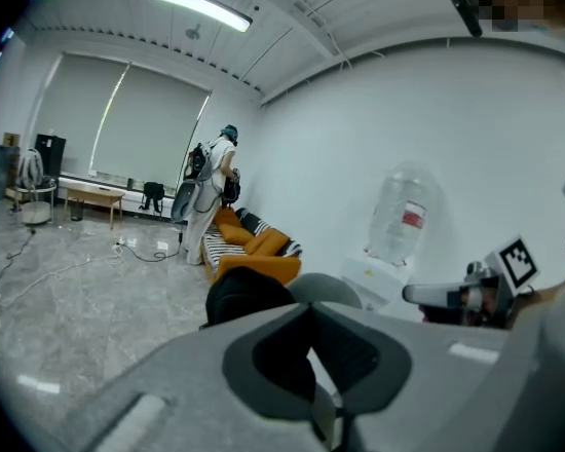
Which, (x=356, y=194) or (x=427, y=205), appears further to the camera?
(x=356, y=194)

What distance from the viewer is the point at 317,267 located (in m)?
1.188

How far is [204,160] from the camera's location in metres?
1.519

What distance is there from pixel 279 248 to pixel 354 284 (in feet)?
2.767

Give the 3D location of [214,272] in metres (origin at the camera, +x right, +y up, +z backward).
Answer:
(-0.510, -0.342, -1.096)

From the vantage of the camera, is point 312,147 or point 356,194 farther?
point 312,147

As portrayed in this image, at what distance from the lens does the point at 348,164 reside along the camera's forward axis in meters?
1.126

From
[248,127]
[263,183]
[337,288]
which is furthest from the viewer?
[248,127]

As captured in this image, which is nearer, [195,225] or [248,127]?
[195,225]

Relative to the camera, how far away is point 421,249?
0.645 m

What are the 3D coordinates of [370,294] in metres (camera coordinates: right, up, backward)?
(0.383, -0.306, -0.586)

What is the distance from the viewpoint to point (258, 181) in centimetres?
221.7

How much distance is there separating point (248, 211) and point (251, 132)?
5.976 feet

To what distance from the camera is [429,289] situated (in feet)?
0.459

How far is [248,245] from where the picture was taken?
150.3 centimetres

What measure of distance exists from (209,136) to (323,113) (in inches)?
85.68

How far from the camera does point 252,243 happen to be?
1.486m

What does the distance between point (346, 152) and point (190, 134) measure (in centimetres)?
286.2

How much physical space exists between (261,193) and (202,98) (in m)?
2.347

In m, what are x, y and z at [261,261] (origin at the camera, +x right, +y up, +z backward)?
(-0.156, -0.258, -1.119)

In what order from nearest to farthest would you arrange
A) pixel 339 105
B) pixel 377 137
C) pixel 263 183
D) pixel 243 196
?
pixel 377 137
pixel 339 105
pixel 263 183
pixel 243 196

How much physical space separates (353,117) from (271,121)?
1688 mm

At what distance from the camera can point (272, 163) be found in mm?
2020
